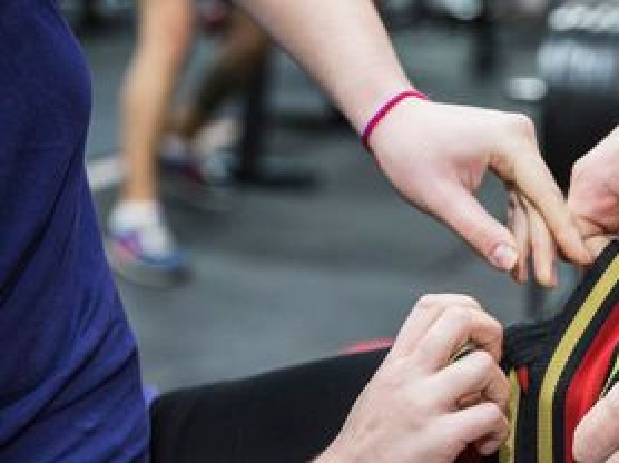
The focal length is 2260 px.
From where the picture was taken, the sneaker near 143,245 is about 4.145 m away.
